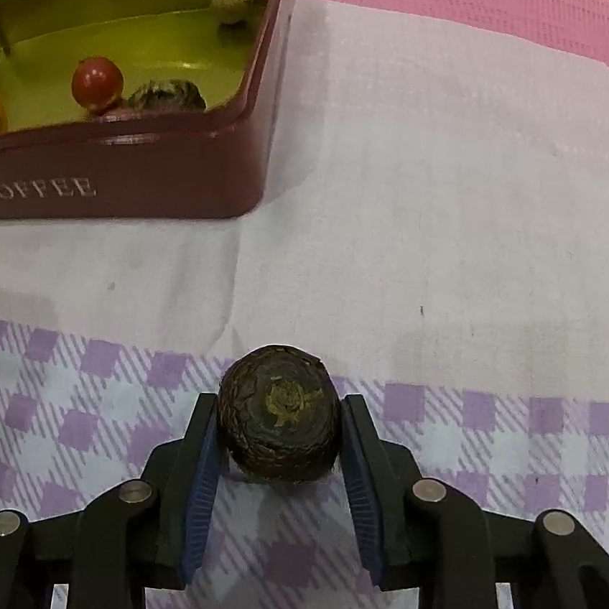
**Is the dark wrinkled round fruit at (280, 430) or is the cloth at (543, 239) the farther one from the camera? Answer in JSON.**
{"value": "cloth"}

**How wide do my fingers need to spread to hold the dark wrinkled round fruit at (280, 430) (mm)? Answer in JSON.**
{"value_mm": 31}

